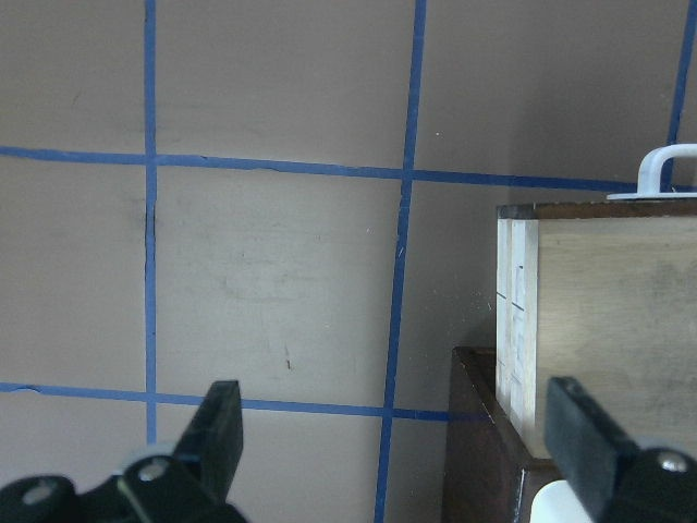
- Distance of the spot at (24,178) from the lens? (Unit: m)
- 0.472m
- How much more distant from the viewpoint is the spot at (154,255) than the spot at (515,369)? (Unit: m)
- 0.142m
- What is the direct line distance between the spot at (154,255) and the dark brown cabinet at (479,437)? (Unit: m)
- 0.332m
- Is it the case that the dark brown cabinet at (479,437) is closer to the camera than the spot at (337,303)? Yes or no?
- Yes
